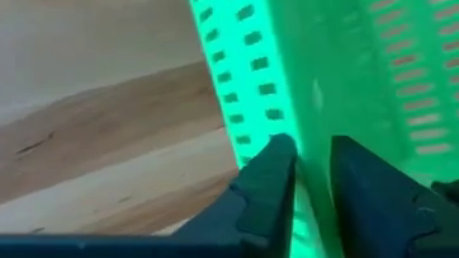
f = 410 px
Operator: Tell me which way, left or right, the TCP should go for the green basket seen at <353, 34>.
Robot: right
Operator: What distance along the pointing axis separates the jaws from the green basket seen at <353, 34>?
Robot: about 12.9 cm
